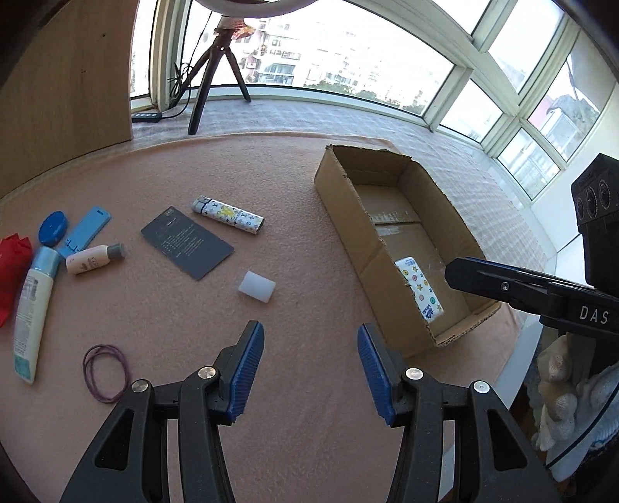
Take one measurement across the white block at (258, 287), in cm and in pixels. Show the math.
Physical size ≈ 2.9 cm
Edge pixels: (242, 280), (272, 293)
Size in the image = √((272 - 242)² + (293 - 280)²) = 33 px
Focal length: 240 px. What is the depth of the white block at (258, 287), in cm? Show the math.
Depth = focal length · physical size / size in the image = 240 · 2.9 / 33 = 21.1 cm
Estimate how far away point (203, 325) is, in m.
0.184
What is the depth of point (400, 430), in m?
0.178
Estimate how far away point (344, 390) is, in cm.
19.0
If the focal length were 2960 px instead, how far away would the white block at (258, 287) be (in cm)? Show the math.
Depth = focal length · physical size / size in the image = 2960 · 2.9 / 33 = 260.1 cm
